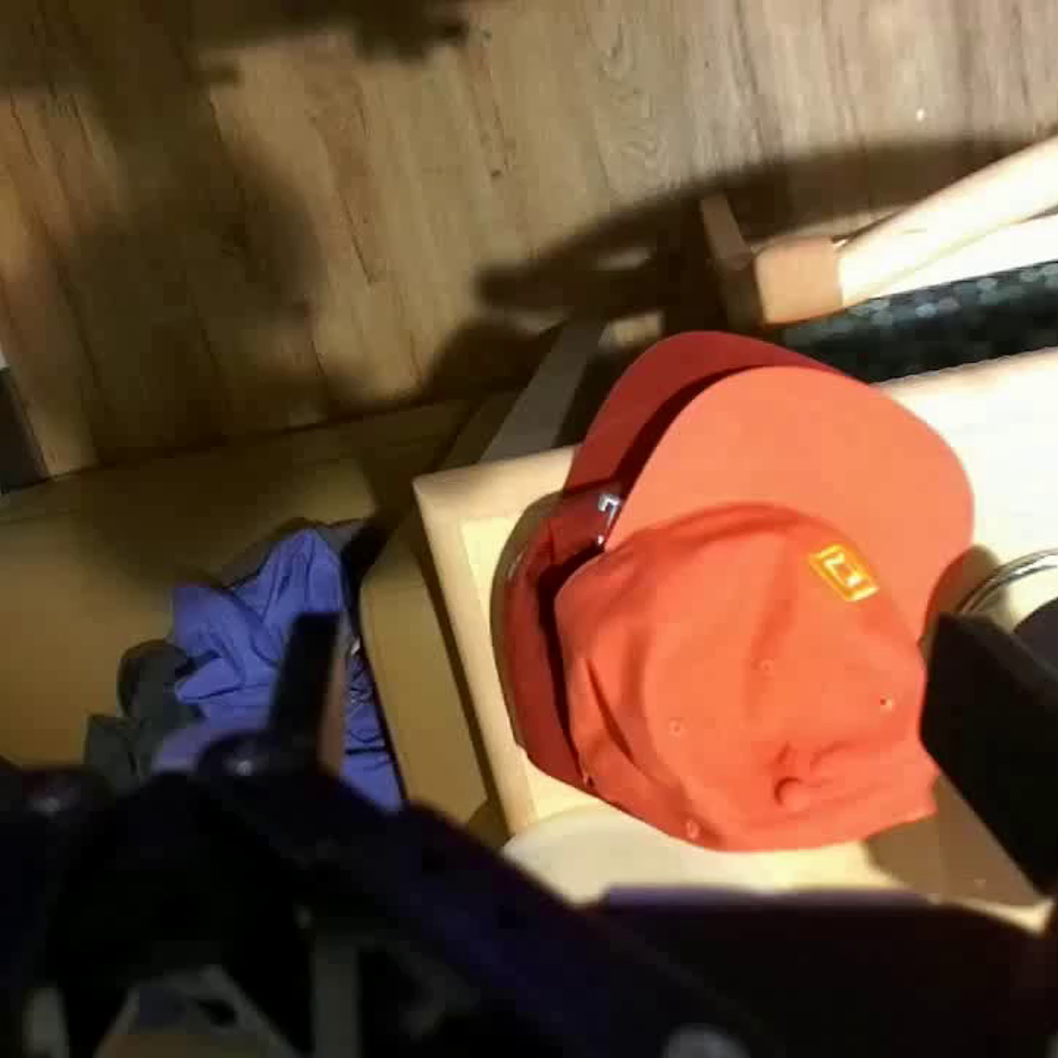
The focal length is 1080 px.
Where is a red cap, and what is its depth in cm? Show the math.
Location: (745, 604)
Endpoints: (722, 847), (792, 370)
Span in the image = √((792 − 722)² + (847 − 370)²) = 482 px
Real span ≈ 23.0 cm
Depth = focal length × real span / span in the image = 1080 × 23.0 / 482 = 51.5 cm
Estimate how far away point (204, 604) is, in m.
0.92
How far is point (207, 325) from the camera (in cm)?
141.4
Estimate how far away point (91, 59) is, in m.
1.33
